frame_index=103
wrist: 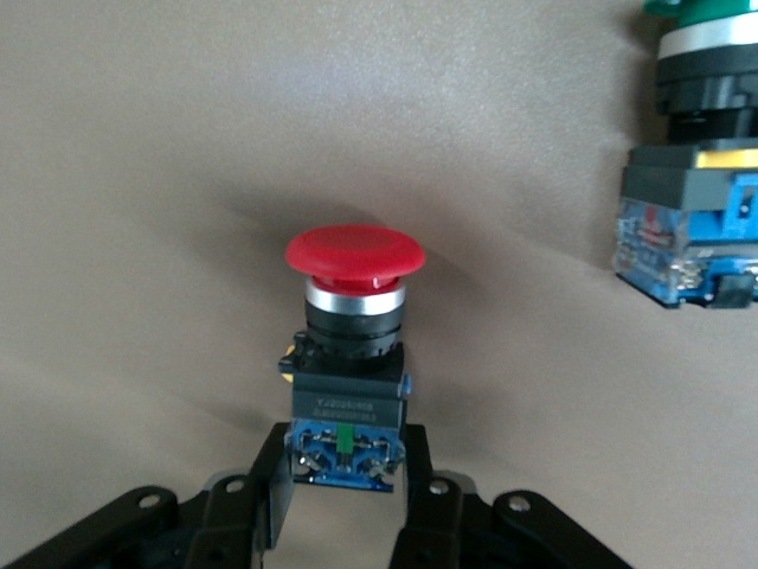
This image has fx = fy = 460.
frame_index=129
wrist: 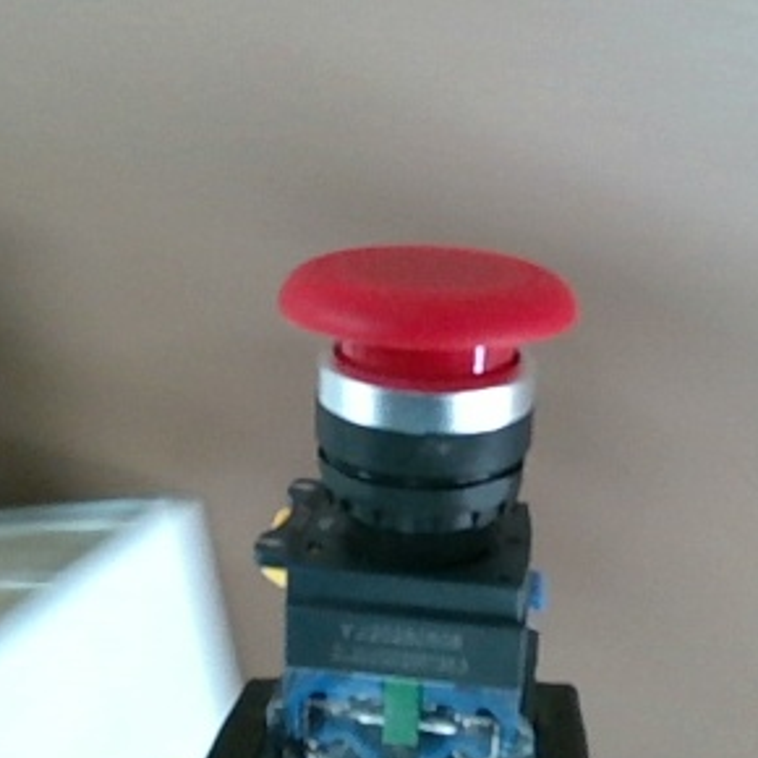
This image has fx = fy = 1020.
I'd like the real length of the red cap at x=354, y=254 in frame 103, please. 3.8 centimetres.
